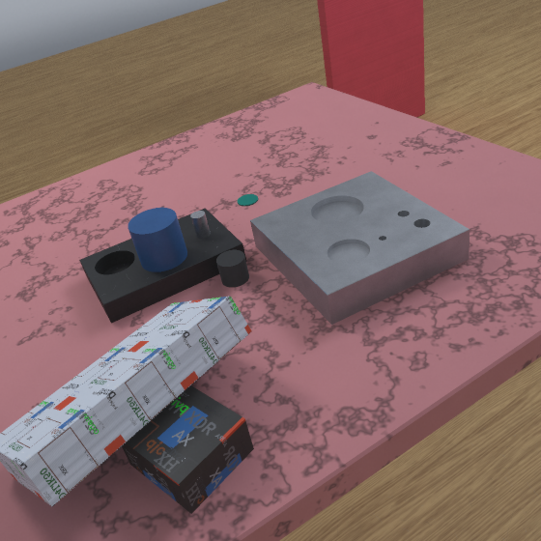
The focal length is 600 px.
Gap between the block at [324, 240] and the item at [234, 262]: 1 inch
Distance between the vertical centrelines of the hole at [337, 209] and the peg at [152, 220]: 7 inches
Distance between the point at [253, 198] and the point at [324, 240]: 7 inches
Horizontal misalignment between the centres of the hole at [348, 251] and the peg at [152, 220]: 7 inches
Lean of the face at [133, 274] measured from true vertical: 90°
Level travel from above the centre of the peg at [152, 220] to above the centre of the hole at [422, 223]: 10 inches
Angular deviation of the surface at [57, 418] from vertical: 63°
